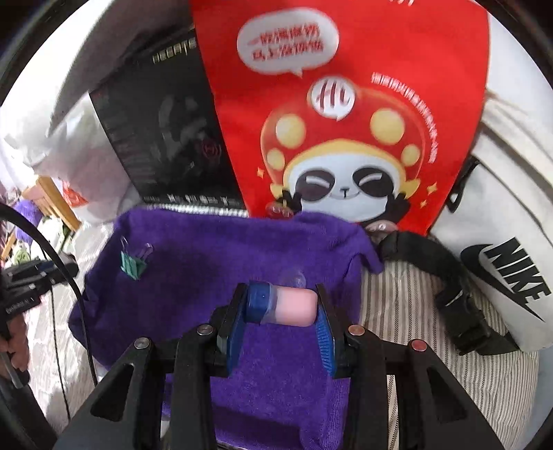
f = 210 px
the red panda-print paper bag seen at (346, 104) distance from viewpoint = 5 inches.
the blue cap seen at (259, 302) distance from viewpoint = 4 inches.
